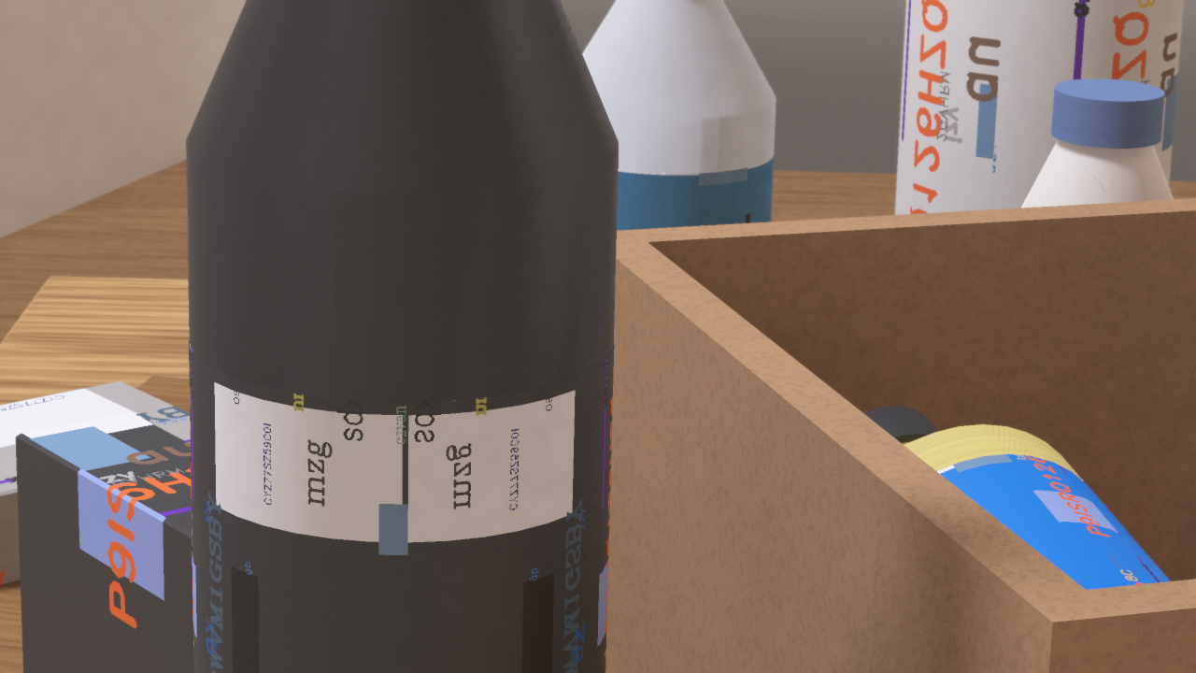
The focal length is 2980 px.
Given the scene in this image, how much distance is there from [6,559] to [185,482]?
214mm

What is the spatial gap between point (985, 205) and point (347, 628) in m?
0.468

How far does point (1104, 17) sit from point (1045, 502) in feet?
1.088

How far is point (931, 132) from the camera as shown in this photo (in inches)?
37.33

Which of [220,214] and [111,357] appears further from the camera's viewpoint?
[111,357]

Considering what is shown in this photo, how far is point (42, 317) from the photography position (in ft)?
3.518

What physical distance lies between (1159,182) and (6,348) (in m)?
0.423

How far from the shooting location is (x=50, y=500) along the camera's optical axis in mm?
640

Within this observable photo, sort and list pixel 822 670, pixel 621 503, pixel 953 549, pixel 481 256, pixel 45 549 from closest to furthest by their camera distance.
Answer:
pixel 481 256 < pixel 953 549 < pixel 822 670 < pixel 45 549 < pixel 621 503

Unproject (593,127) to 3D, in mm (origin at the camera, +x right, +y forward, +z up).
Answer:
(-1, 513, 36)

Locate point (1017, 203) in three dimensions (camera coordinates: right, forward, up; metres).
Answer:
(0.131, 0.936, 0.042)

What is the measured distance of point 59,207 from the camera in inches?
193.37

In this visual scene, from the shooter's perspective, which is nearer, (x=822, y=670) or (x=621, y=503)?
(x=822, y=670)

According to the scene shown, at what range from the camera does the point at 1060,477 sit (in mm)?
636

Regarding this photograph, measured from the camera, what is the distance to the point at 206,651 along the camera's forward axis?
534mm

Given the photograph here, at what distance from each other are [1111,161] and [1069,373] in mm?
74

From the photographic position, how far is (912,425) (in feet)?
2.243

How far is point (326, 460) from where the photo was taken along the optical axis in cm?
50.4

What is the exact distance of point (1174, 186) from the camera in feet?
17.332

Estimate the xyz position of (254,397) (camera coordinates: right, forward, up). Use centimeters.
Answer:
(-5.8, 50.7, -1.0)

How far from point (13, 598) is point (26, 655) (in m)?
0.153

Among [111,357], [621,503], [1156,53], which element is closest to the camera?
[621,503]
